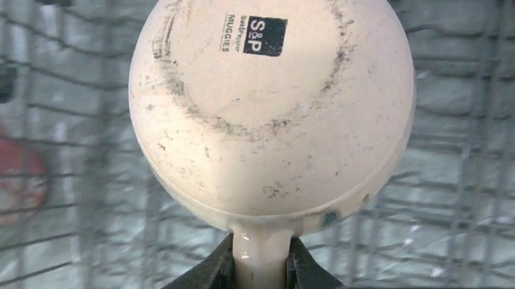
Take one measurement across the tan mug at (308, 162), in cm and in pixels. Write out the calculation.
Real size ≈ 7.8 cm
Edge pixels: (148, 162), (397, 162)
Size in the image = 397 - 148 = 249 px
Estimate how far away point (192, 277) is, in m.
0.100
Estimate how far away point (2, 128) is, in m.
0.338
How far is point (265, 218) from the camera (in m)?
0.106
